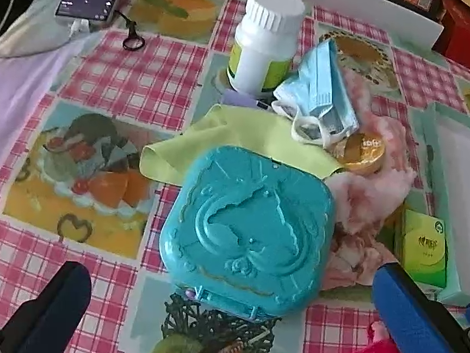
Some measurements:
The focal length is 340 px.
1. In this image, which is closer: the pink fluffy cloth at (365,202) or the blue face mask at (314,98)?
It's the pink fluffy cloth.
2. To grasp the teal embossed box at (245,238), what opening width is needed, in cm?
My estimate is 7.8 centimeters.
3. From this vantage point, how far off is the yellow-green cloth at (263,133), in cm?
Around 26.3 centimeters.
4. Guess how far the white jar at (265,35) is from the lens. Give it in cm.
It's roughly 26.0 centimeters from the lens.
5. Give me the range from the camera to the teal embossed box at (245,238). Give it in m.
Depth: 0.151 meters.
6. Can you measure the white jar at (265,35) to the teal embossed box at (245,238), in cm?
Around 18.1 centimeters.
